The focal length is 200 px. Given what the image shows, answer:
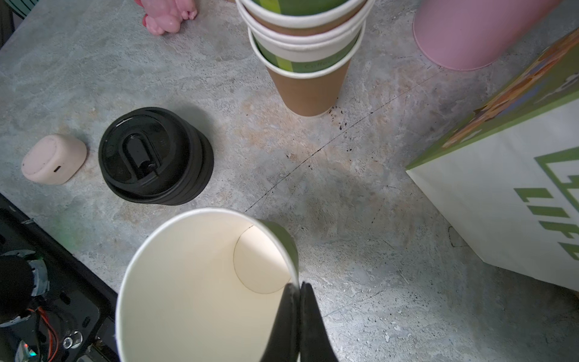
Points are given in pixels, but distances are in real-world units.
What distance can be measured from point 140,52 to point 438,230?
41.2 centimetres

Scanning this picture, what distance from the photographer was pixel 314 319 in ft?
0.232

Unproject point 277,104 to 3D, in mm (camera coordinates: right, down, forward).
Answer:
(-24, -82, 241)

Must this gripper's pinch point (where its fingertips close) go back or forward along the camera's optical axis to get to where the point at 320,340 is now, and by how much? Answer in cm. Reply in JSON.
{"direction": "back", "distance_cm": 3.2}

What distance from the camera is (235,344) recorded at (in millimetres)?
126

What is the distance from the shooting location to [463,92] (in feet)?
0.737

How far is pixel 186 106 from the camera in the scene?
0.826ft

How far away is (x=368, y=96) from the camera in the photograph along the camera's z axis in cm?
23.3

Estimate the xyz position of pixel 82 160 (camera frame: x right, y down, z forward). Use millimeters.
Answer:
(-261, -20, 246)

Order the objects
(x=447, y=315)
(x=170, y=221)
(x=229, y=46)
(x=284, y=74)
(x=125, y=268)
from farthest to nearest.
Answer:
(x=229, y=46)
(x=125, y=268)
(x=447, y=315)
(x=284, y=74)
(x=170, y=221)

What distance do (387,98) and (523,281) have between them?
0.211 meters

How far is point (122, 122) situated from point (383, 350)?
31.9cm

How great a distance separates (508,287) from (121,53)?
510 millimetres

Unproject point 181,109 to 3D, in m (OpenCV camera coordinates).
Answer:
(-0.144, -0.080, 0.252)

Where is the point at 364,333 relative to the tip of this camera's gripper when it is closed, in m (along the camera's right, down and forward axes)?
(0.064, 0.088, 0.100)

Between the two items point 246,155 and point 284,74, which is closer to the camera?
point 284,74

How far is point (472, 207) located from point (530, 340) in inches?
5.49

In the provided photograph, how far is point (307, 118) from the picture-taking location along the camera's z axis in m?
0.236

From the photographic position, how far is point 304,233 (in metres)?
0.214

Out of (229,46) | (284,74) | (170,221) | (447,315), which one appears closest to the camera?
(170,221)

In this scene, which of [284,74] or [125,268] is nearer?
[284,74]

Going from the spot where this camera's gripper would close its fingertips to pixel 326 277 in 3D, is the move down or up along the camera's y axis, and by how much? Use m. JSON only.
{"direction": "down", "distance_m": 0.043}

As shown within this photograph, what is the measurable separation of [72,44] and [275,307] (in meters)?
0.420

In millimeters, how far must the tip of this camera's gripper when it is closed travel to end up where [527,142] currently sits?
130

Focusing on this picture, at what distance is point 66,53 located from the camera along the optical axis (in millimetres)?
281

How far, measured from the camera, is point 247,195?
226mm

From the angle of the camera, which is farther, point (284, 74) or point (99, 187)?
point (99, 187)
